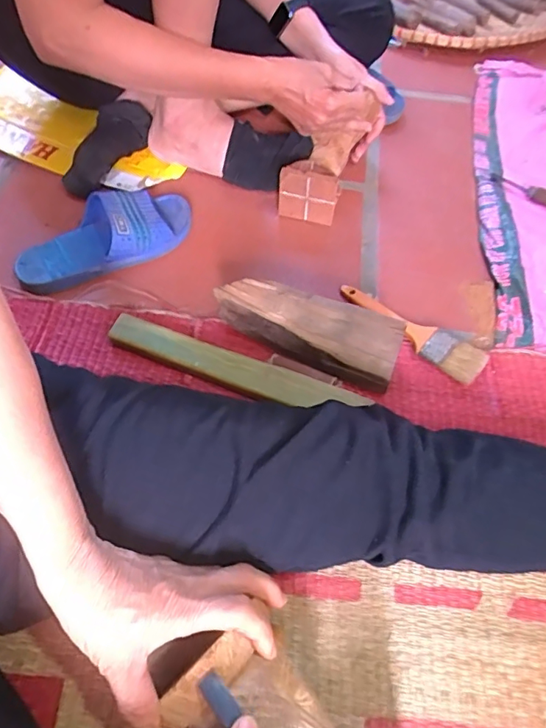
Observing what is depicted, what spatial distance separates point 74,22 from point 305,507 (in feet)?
1.686

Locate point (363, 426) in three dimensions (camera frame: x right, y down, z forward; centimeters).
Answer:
(6.7, 4.6, 37.5)

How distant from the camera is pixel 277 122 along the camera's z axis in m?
0.766

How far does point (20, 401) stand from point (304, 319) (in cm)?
28.4

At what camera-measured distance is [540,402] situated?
519 millimetres

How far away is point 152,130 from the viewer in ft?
2.224

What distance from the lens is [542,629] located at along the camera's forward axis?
0.411 metres

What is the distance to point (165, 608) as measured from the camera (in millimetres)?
321

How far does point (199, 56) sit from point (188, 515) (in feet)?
1.612

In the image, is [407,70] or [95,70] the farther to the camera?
[407,70]

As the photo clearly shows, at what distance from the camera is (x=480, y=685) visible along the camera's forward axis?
1.280 feet

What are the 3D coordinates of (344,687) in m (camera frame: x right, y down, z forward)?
(0.056, 0.252, 0.391)

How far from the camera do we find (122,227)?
1.897 feet

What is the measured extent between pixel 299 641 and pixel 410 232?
19.88 inches

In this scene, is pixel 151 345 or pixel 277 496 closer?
pixel 277 496

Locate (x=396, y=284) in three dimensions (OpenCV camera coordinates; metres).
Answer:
(0.154, -0.100, 0.628)

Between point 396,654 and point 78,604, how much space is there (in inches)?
9.94

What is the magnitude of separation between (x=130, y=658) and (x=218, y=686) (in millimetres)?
57

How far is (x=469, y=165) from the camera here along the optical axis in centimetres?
71.2

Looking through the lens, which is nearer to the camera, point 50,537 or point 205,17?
point 50,537

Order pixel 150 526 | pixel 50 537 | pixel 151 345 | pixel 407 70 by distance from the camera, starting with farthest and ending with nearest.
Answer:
pixel 407 70
pixel 151 345
pixel 150 526
pixel 50 537

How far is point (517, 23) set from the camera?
0.946m

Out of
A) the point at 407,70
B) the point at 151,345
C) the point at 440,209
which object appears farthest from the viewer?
the point at 407,70
